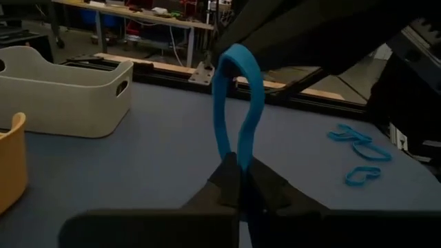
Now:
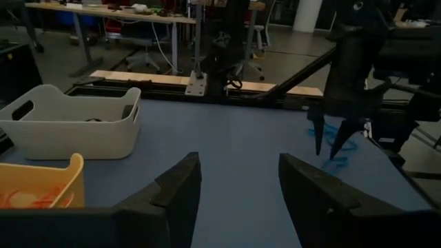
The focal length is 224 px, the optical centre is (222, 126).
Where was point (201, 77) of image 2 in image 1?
[209, 68]
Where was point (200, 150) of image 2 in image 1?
[195, 140]
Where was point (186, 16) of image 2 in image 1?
[204, 22]
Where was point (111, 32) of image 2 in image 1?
[130, 34]
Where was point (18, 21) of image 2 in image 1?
[45, 17]
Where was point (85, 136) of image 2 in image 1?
[51, 102]
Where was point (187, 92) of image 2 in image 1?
[190, 80]
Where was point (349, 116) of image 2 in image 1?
moved
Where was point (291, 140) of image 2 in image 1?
[309, 141]
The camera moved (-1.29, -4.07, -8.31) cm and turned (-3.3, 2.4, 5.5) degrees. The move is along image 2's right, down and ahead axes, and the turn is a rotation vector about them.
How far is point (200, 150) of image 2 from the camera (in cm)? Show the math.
In image 1: (195, 140)
Lens distortion: small
Corrected for the turn = (195, 140) rotated by (3.3, -2.4, -5.5) degrees = (186, 130)
Parallax in y = 130 − 150 = -20 px
Pixels from centre = 130 − 126 = 4 px
Depth = (focal length × move down − pixels from centre × move ahead) ÷ parallax = (224 × (-4.07) − 4 × (-8.31)) ÷ (-20) = (-911.68 − (-33.24)) ÷ (-20) = -878.44 ÷ (-20) = 43.9 cm
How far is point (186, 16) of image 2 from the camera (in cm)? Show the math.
In image 1: (204, 22)
Lens distortion: small
Corrected for the turn = (204, 22) rotated by (3.3, -2.4, -5.5) degrees = (183, 8)
Parallax in y = 8 − 16 = -8 px, too small to triangulate
Estimated depth ≈ 257.0 cm
